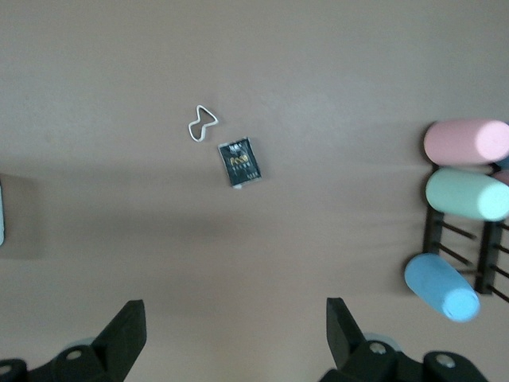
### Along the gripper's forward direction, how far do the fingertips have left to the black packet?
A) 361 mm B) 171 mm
A) 361 mm

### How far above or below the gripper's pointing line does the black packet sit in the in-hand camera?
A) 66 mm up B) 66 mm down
A) 66 mm up

